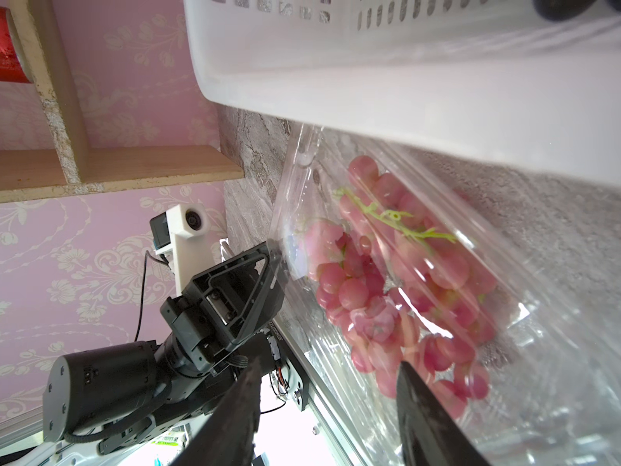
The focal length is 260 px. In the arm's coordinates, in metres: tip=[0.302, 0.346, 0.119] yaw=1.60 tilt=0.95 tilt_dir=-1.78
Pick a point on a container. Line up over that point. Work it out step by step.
Container: at (538, 408)
Where the gripper would land: (472, 290)
Gap right in the picture ≈ 0.041 m
Gap up in the picture ≈ -0.048 m
Picture right, in the arm's axes = (cos(yaw), sin(yaw)) = (cos(1.60), sin(1.60)) = (-0.029, 1.000)
Picture up, in the arm's axes = (-sin(yaw), cos(yaw)) = (-1.000, -0.029)
Move = gap right × picture right + gap up × picture up = 0.041 × (-0.029, 1.000) + (-0.048) × (-1.000, -0.029) = (0.047, 0.042) m
Goal = tip + move = (0.302, 0.346) + (0.047, 0.042) = (0.349, 0.388) m
Distance to move = √(0.047² + 0.042²) = 0.063 m
Lined up before the move (within 0.02 m)? 0.063 ≥ 0.02, so no
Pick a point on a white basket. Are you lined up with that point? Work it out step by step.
White basket: at (478, 81)
Where the gripper would land: (472, 290)
Gap right in the picture ≈ 0.040 m
Gap up in the picture ≈ 0.084 m
Picture right, in the arm's axes = (cos(yaw), sin(yaw)) = (cos(1.60), sin(1.60)) = (-0.029, 1.000)
Picture up, in the arm's axes = (-sin(yaw), cos(yaw)) = (-1.000, -0.029)
Move = gap right × picture right + gap up × picture up = 0.040 × (-0.029, 1.000) + 0.084 × (-1.000, -0.029) = (-0.085, 0.038) m
Goal = tip + move = (0.302, 0.346) + (-0.085, 0.038) = (0.217, 0.384) m
Distance to move = √((-0.085)² + 0.038²) = 0.093 m
Lined up (within 0.02 m)? 0.093 ≥ 0.02, so no
